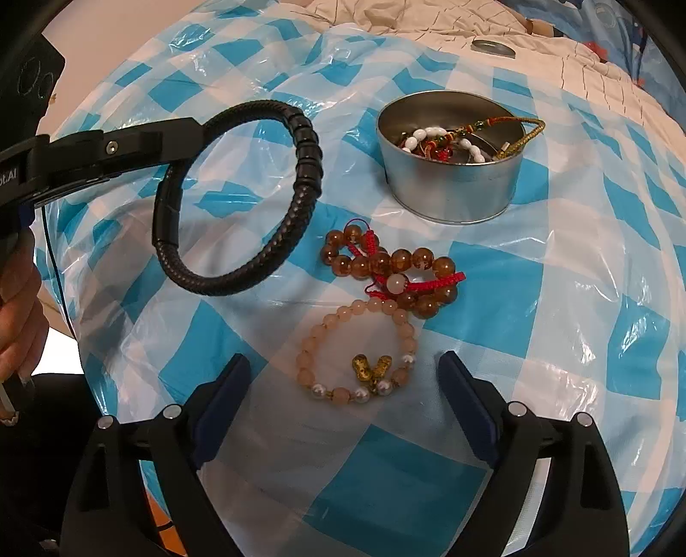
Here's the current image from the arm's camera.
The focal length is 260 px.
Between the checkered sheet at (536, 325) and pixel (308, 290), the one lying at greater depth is pixel (308, 290).
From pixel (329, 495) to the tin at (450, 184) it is 6.4 in.
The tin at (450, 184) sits 5.0 in from the camera.
